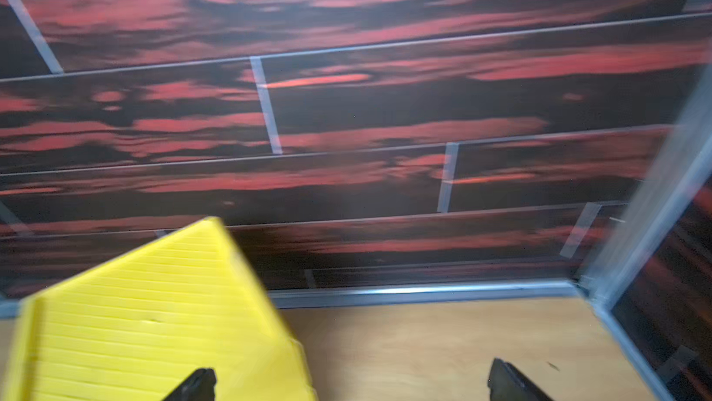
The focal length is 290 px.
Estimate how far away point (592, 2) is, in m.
0.273
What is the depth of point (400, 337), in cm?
45.9
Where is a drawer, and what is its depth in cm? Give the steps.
Position in the image: (140, 340)
Opposite edges: (11, 347), (301, 347)
Size in the image = 301 - 11 = 290 px
Real size ≈ 24.1 cm
Depth = focal length × real size / size in the image = 290 × 24.1 / 290 = 24.1 cm
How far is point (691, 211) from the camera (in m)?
0.366
